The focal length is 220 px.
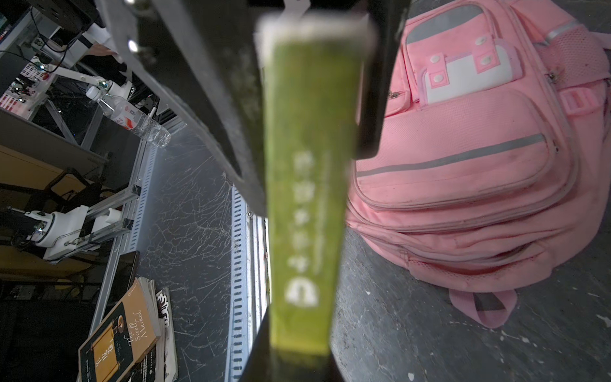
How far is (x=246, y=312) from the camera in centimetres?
39.6

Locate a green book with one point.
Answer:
[306,129]

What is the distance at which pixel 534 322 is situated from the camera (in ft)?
0.869

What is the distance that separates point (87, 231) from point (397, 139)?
964 mm

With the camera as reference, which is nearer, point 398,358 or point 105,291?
point 398,358

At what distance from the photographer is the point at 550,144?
260 mm

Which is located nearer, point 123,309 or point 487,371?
point 487,371

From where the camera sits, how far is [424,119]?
13.38 inches

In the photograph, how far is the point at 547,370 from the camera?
249 millimetres

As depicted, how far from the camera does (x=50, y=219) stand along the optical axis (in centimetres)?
67.0

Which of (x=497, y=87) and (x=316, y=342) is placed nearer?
(x=316, y=342)

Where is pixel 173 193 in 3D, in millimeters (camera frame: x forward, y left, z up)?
(615, 386, -6)

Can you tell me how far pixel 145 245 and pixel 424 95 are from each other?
721 millimetres

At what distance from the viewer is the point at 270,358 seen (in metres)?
0.064

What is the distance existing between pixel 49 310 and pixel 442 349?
3.533ft

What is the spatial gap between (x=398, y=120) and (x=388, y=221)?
0.502ft

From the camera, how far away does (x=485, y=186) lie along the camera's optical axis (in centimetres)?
26.9

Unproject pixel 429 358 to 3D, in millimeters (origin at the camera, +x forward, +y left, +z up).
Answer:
(285, -154, -195)
